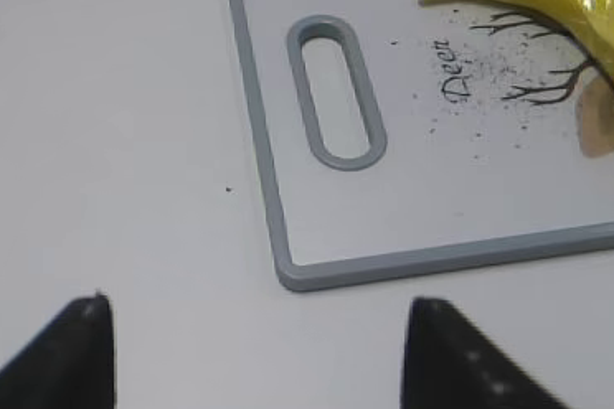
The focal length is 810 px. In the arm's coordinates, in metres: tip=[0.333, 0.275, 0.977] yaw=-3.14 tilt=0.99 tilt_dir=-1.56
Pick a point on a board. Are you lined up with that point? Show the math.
Board: pixel (281, 220)
Going straight down, the gripper lands: below the image
Error right in the image ≈ 0.011 m
Error up in the image ≈ 0.158 m
Image right, in the arm's axes = (cos(yaw), sin(yaw)) = (cos(-3.14), sin(-3.14)) = (-1.000, -0.002)
Image up, in the arm's axes = (-sin(yaw), cos(yaw)) = (0.002, -1.000)
Move = error right × image right + error up × image up = 0.011 × (-1.000, -0.002) + 0.158 × (0.002, -1.000) = (-0.011, -0.158) m
New position = tip + move = (0.333, 0.275) + (-0.011, -0.158) = (0.322, 0.117) m
Distance to move = √((-0.011)² + (-0.158)²) = 0.158 m
Lined up (within 0.02 m)? 0.158 ≥ 0.02, so no
